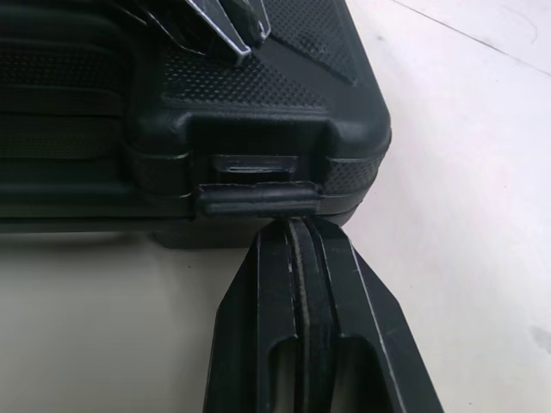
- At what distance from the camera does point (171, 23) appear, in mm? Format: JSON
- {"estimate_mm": 75}
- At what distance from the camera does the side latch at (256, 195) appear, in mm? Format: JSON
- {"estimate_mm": 77}
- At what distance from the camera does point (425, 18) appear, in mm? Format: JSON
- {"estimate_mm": 233}
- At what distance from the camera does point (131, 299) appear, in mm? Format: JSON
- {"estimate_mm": 98}
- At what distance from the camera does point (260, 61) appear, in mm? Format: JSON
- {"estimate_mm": 80}
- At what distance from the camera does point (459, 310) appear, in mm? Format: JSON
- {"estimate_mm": 118}
